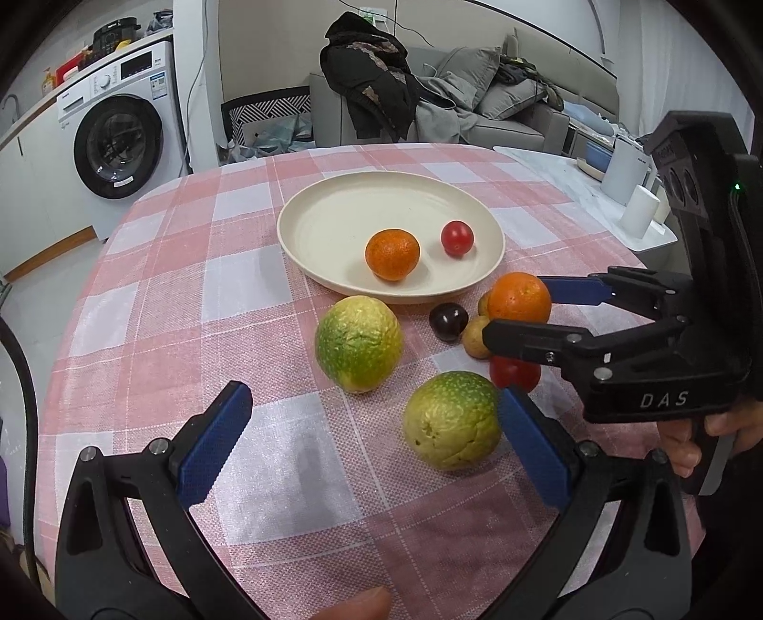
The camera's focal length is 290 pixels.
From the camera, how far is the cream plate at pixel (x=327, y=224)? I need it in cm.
26.8 cm
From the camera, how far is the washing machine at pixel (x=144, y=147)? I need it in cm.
82.2 cm
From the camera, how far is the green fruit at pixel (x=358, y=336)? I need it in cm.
13.7 cm
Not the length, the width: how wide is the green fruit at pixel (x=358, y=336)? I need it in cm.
4.6 cm
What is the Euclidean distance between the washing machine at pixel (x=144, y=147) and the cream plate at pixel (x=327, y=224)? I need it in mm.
1210 mm
